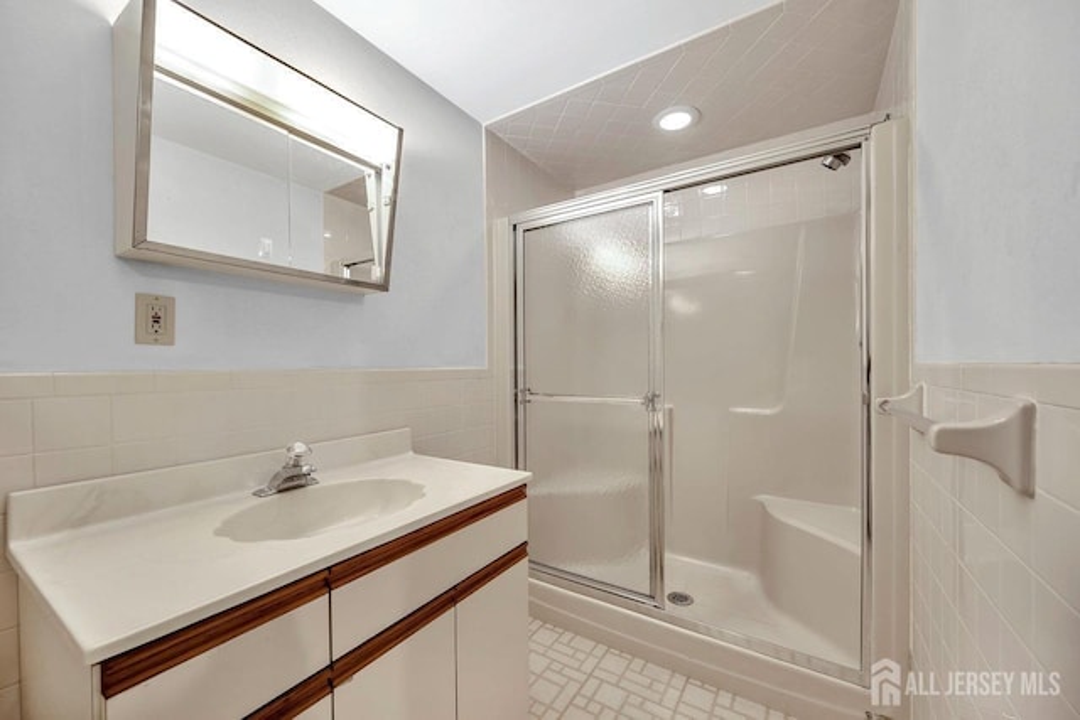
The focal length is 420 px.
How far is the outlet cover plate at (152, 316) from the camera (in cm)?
93.8
